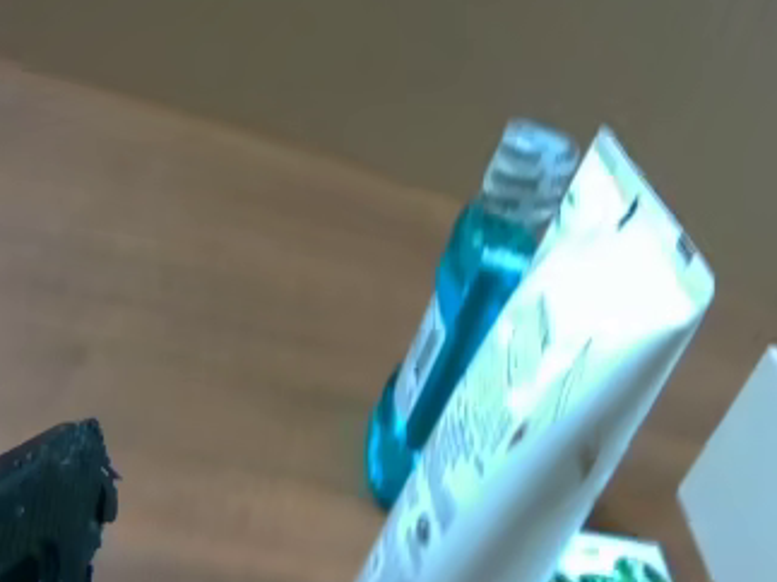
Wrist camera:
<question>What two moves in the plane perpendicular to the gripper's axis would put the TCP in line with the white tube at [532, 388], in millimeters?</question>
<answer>right by 11 millimetres, then down by 44 millimetres</answer>
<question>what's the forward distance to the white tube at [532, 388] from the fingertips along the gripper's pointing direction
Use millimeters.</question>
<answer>roughly 65 millimetres</answer>
